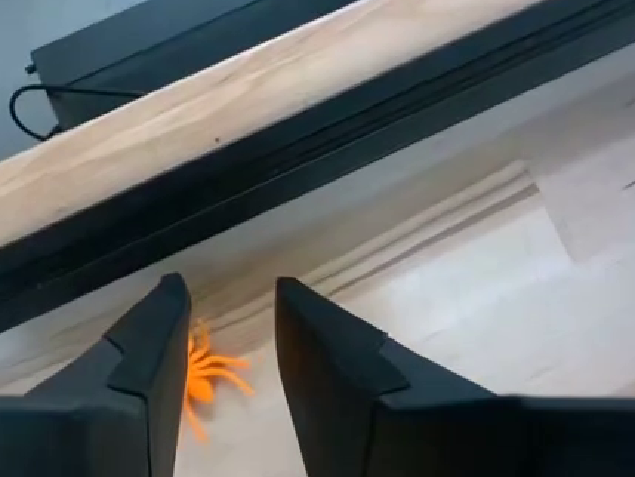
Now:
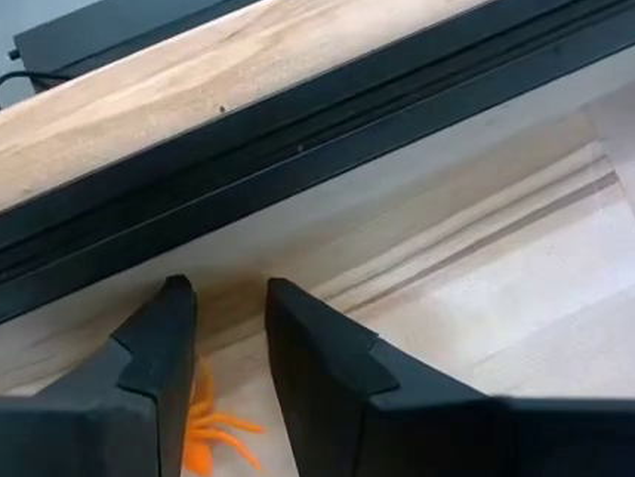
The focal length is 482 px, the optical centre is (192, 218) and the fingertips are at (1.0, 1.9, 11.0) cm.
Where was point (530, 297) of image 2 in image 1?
[468, 285]
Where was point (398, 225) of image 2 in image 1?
[360, 229]
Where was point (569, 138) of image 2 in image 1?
[498, 158]
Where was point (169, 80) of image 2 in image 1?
[173, 117]
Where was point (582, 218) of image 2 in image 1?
[509, 221]
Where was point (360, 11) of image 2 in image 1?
[325, 59]
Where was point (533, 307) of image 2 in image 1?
[470, 293]
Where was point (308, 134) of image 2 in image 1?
[284, 160]
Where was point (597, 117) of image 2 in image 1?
[519, 141]
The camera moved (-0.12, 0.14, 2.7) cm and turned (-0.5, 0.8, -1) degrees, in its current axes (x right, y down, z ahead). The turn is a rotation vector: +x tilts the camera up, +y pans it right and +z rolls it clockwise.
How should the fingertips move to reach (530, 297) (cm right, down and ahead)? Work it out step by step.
In image 1: (468, 285)
Lens distortion: small
With the camera's turn undone = (468, 285) rotated by (0.5, -0.8, 1) degrees = (458, 285)
Parallax in x = 458 - 530 = -72 px
Pixels from centre = 458 - 192 = 266 px
Depth = (focal length · move right - pixels from centre · move ahead) / parallax = (482 · (-0.12) - 266 · 2.7) / (-72) = (-57.84 - 718.2) / (-72) = -776.04 / (-72) = 10.8 cm
Right of the camera = (x - centre x) · depth / focal length = (530 - 192) · 10.8 / 482 = 7.6 cm
Down from the camera = (y - centre y) · depth / focal length = (297 - 218) · 10.8 / 482 = 1.8 cm
From the fingertips = (right, down, depth) - fingertips = (7.6, 1.8, 10.8) - (1.0, 1.9, 11.0) = (6.6, -0.1, -0.2) cm
Would closing now pinch that exact spot? no
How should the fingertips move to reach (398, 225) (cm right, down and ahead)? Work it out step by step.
In image 1: (360, 229)
Lens distortion: small
With the camera's turn undone = (360, 229) rotated by (0.5, -0.8, 1) degrees = (352, 228)
Parallax in x = 352 - 398 = -46 px
Pixels from centre = 352 - 192 = 160 px
Depth = (focal length · move right - pixels from centre · move ahead) / parallax = (482 · (-0.12) - 160 · 2.7) / (-46) = (-57.84 - 432) / (-46) = -489.84 / (-46) = 10.6 cm
Right of the camera = (x - centre x) · depth / focal length = (398 - 192) · 10.6 / 482 = 4.5 cm
Down from the camera = (y - centre y) · depth / focal length = (225 - 218) · 10.6 / 482 = 0.2 cm
From the fingertips = (right, down, depth) - fingertips = (4.5, 0.2, 10.6) - (1.0, 1.9, 11.0) = (3.5, -1.7, -0.4) cm
Would closing now pinch that exact spot? maybe
